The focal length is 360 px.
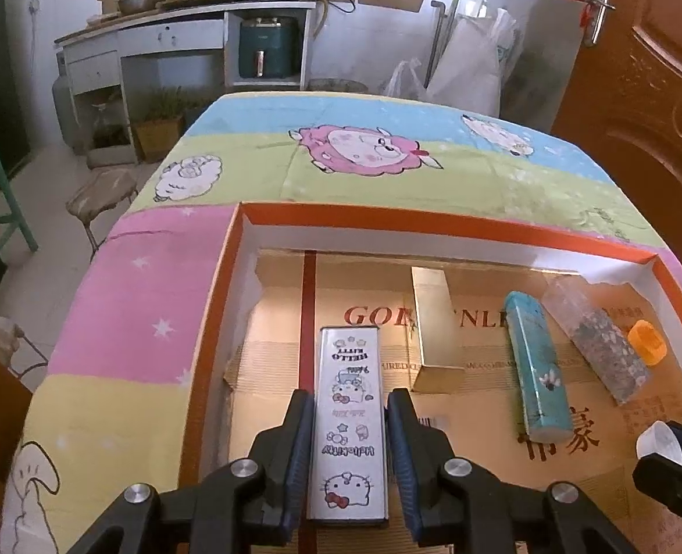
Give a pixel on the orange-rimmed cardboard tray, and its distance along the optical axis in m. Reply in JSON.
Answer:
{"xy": [414, 230], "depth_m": 0.188}

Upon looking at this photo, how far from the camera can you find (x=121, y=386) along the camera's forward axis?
0.425ft

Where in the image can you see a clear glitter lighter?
(597, 346)

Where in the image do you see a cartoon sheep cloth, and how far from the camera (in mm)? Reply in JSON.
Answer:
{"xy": [356, 152], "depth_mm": 300}

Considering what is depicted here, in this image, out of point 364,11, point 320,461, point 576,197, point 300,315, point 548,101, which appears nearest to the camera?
point 320,461

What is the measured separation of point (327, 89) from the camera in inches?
61.50

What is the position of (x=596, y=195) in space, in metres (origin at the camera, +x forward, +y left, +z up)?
(0.330, -0.293, 0.103)

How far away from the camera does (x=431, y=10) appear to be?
143.2 cm

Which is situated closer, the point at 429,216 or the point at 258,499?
the point at 258,499

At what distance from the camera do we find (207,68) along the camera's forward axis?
1425mm

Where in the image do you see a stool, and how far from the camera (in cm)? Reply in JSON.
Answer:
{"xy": [103, 192], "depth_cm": 89.2}

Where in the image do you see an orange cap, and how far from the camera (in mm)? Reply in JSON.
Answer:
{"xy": [647, 342], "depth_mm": 159}

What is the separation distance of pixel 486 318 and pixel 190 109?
1740 millimetres

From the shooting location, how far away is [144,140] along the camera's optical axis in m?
1.453

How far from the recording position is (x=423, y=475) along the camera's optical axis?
0.241 feet

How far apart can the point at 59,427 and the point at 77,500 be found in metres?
0.034

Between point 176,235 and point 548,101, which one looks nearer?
point 176,235

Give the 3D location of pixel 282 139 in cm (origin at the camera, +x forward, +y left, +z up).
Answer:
(30.9, 5.4, 12.7)

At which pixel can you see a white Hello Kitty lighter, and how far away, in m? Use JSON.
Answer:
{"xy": [350, 422], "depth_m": 0.114}

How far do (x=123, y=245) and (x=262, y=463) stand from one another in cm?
17.4

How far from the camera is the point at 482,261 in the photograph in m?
0.202

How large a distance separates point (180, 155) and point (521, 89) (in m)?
1.464

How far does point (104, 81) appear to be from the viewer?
1188 millimetres
